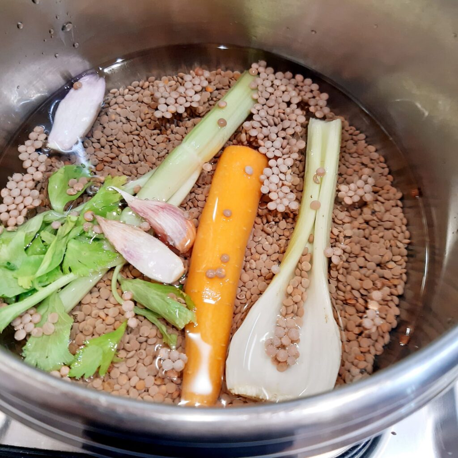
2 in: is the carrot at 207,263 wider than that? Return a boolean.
false

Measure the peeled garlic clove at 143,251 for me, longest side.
2.0 in

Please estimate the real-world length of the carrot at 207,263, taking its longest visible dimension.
5.1 in

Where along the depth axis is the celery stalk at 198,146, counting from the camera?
13.1 in

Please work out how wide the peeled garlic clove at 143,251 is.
0.7 in

